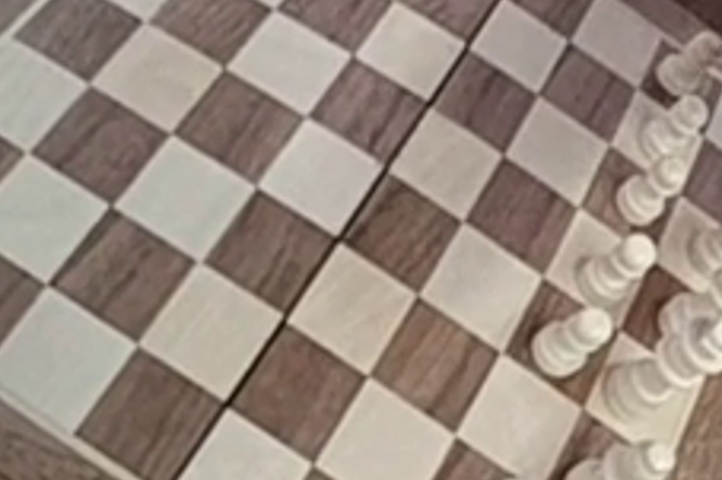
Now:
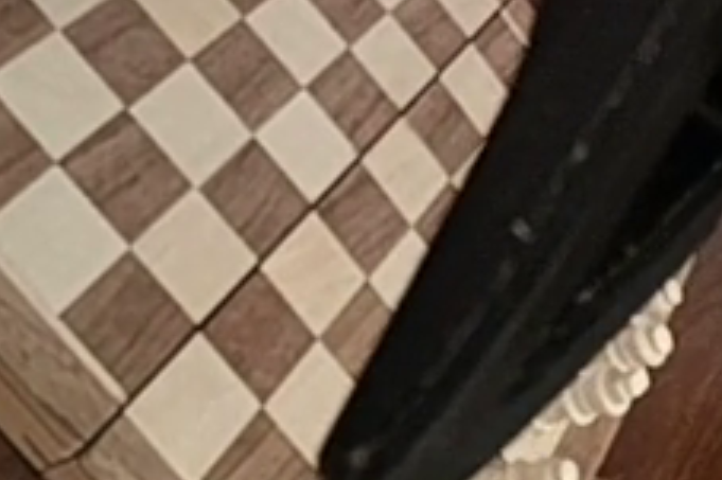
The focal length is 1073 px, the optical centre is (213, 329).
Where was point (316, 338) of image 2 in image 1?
[366, 376]
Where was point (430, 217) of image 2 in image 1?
[485, 204]
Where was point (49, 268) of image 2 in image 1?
[57, 390]
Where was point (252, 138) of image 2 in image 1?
[256, 189]
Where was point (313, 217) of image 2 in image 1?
[341, 250]
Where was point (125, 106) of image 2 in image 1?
[110, 204]
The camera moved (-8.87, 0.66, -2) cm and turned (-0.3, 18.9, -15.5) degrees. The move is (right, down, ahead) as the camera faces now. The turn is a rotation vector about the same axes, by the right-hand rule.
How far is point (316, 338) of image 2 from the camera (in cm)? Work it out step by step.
Same point in image 1: (366, 376)
Lens distortion: small
Corrected for the turn = (366, 376) rotated by (0.3, -18.9, 15.5) degrees = (-5, 362)
Disparity in x = -5 − 316 = -321 px
Pixels from centre = -5 − 213 = -218 px
Depth = (focal length × move right − pixels from centre × move ahead) ÷ disparity = (1073 × (-8.87) − (-218) × (-2)) ÷ (-321) = (-9517.51 − 436) ÷ (-321) = -9953.51 ÷ (-321) = 31.0 cm
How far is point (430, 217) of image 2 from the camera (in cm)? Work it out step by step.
Same point in image 1: (485, 204)
Lens distortion: too large to triangulate
Depth ≈ 35.4 cm
